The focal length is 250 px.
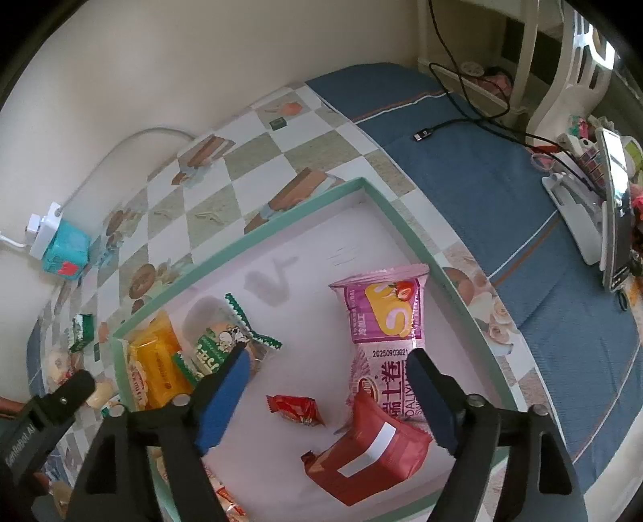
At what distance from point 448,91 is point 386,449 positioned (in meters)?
0.418

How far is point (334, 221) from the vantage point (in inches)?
7.91

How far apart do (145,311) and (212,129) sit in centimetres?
27.8

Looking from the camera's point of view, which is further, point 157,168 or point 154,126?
point 157,168

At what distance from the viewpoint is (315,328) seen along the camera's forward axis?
0.580ft

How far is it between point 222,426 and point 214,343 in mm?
101

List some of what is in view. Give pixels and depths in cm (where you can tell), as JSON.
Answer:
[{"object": "green-and-white packet", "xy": [225, 341], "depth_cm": 16.3}, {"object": "red packet", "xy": [370, 450], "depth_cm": 10.0}, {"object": "yellow packet", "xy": [155, 370], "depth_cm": 14.8}, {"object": "pink packet", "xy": [386, 321], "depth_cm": 13.2}, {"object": "small red sweet", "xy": [295, 410], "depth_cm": 13.6}, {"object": "black cable", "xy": [422, 135]}]

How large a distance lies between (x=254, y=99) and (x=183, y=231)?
249 millimetres

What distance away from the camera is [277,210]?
218 millimetres

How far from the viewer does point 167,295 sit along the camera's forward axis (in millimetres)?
186

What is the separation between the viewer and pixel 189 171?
0.898ft

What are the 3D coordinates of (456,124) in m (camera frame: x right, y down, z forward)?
(0.159, -0.193, 0.223)

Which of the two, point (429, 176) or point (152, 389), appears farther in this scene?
point (429, 176)

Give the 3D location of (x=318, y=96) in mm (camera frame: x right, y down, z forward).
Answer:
(-10, -261, 275)

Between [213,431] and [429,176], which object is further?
[429,176]

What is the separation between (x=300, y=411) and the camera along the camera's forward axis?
136mm

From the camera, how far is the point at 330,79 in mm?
295

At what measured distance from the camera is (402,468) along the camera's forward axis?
9.6 cm
